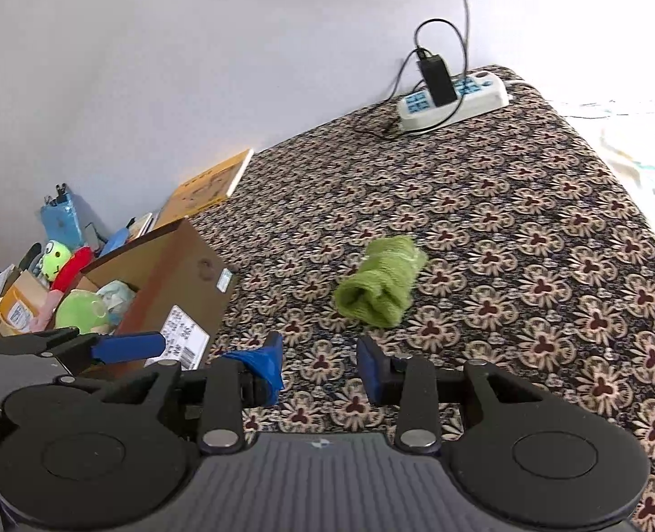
Checking: how far is point (144, 487) from my camera right now, in centimeters?
=> Approximately 4.0 cm
Give me the depth of point (288, 141). I need it in centimeters.
=> Approximately 69.7 cm
I want to know how far point (288, 141) is from point (189, 83). I need it in centimeters.
=> Approximately 26.9 cm
